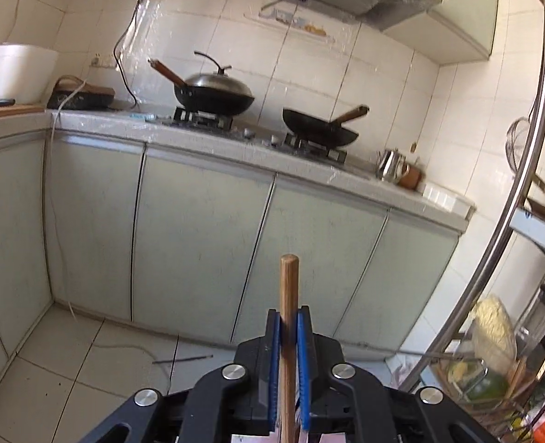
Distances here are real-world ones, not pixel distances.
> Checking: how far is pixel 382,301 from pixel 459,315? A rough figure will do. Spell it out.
Five hundred sixty-one millimetres
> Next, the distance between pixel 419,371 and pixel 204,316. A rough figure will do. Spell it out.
Seven hundred thirty-three millimetres
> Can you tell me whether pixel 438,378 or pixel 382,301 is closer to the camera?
Pixel 438,378
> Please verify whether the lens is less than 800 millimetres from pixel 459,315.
Yes
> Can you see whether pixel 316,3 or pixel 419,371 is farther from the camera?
Pixel 316,3
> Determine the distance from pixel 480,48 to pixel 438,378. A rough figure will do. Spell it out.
One thousand three hundred fourteen millimetres
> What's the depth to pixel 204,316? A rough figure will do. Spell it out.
Nine hundred sixty-five millimetres
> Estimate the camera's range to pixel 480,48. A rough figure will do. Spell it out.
Eight hundred thirty-two millimetres
